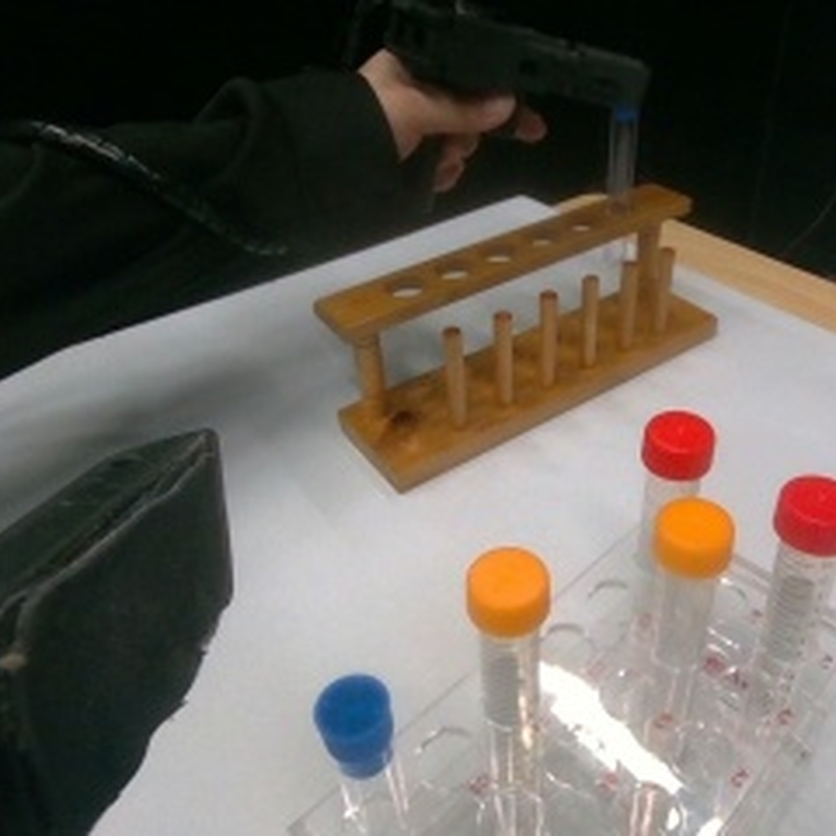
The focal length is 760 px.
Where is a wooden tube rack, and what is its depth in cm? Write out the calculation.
Location: (423, 423)
Endpoints: (364, 393), (670, 285)
Size in pixels = √((670 - 364)² + (393 - 285)²) = 324 px
Actual size ≈ 19.1 cm
Distance = focal length · actual size / size in pixels = 760 · 19.1 / 324 = 44.8 cm
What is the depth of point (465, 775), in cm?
20.1
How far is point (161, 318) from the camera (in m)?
0.542
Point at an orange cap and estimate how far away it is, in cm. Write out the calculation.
Location: (506, 573)
Endpoints: (508, 548), (508, 635)
Size in pixels = 635 - 548 = 87 px
Actual size ≈ 2.1 cm
Distance = focal length · actual size / size in pixels = 760 · 2.1 / 87 = 18.3 cm
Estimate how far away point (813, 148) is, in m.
1.501
